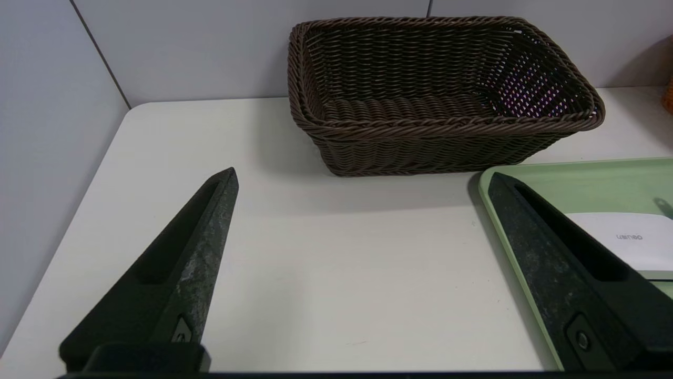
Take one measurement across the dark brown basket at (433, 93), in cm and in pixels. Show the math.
Real span ≈ 29.4 cm
Opposite edges: (289, 98), (594, 89)
Span in the image = sqrt((594 - 289)^2 + (98 - 89)^2) = 305 px
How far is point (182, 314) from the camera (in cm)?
7.5
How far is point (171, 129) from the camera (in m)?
0.438
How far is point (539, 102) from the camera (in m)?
0.379
